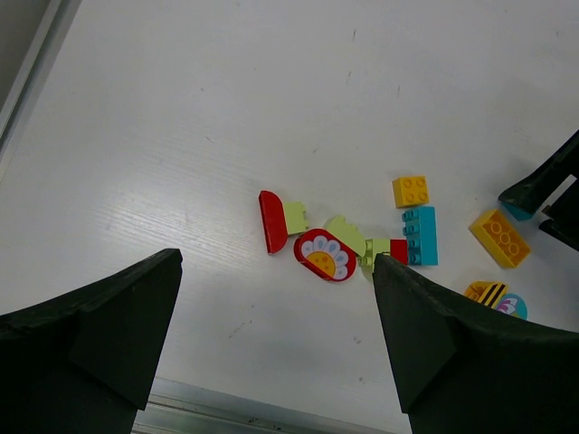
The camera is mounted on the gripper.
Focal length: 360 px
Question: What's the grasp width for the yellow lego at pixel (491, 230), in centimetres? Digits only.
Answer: 3.9

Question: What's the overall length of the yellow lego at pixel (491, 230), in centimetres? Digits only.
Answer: 7.0

